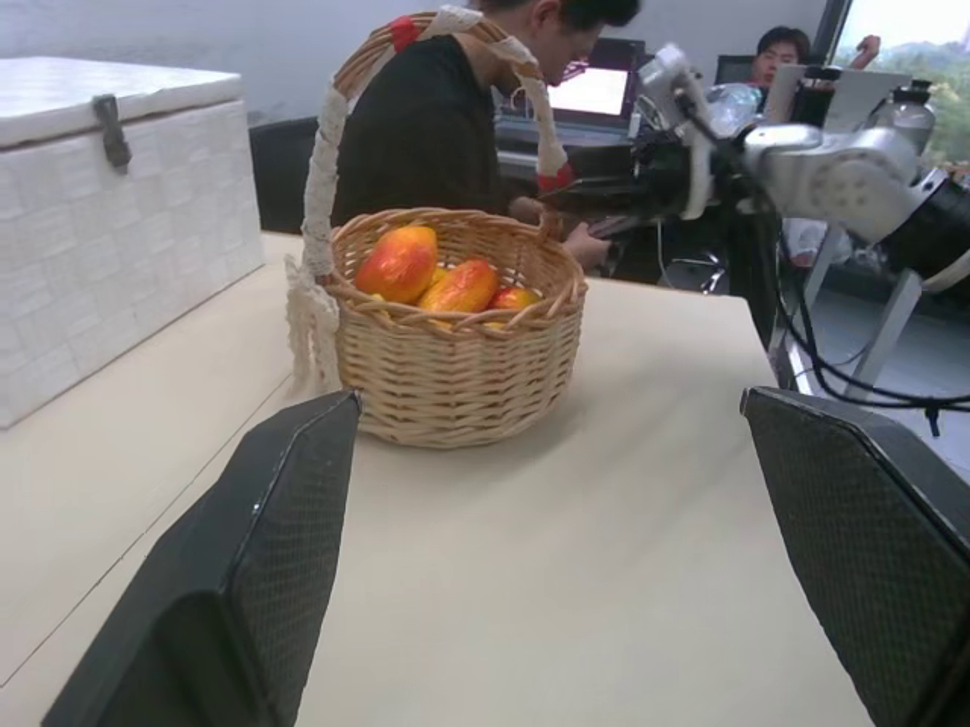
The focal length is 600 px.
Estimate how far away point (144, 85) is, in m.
0.467
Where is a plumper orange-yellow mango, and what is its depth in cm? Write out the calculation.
Location: (399, 268)
Edge pixels: (372, 251), (434, 273)
Size in pixels = √((434 - 372)² + (273 - 251)²) = 66 px
Actual size ≈ 4.7 cm
Distance = focal length × actual size / size in pixels = 600 × 4.7 / 66 = 42.7 cm
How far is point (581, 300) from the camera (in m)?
0.390
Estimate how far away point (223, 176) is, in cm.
53.7
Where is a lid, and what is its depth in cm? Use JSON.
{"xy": [46, 112], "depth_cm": 37.6}
